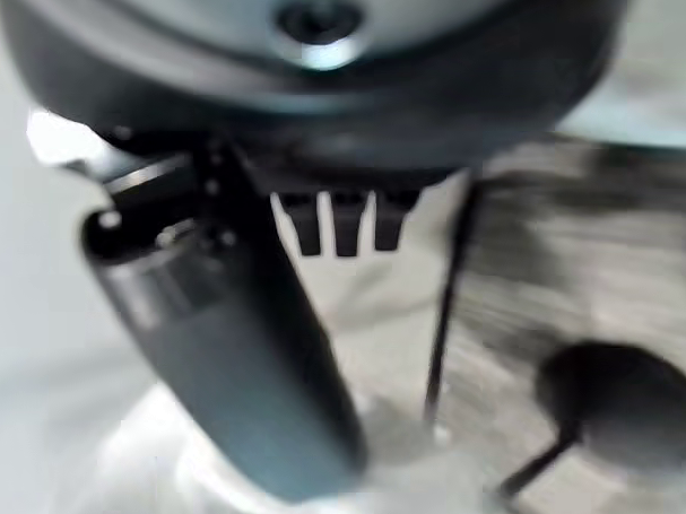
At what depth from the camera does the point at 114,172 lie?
0.06m

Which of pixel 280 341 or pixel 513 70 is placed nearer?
pixel 513 70

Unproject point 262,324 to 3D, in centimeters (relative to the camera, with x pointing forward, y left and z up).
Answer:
(7.7, 1.8, -1.6)

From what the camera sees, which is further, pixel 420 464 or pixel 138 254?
pixel 420 464

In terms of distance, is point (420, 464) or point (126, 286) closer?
point (126, 286)

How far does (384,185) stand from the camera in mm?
77

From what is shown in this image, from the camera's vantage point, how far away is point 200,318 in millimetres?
71

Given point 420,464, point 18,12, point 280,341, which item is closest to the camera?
point 18,12

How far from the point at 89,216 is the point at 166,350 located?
0.105 feet

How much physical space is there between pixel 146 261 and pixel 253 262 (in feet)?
0.07

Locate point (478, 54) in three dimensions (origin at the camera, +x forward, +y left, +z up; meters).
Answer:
(0.051, -0.020, 0.029)

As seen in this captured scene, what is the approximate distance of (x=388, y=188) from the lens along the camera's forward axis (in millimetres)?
78

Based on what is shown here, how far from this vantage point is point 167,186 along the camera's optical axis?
0.06m

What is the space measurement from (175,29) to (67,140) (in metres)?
0.03

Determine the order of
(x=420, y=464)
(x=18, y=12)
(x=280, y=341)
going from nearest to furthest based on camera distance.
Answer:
(x=18, y=12) → (x=280, y=341) → (x=420, y=464)

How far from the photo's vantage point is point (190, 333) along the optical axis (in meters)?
0.07

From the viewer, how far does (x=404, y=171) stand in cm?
6.9

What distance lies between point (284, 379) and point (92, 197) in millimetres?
417

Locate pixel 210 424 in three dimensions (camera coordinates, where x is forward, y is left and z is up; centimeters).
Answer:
(8.9, 3.5, -4.5)

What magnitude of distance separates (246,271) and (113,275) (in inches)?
0.96

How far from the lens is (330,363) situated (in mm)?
101

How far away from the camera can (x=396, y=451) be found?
0.603 feet
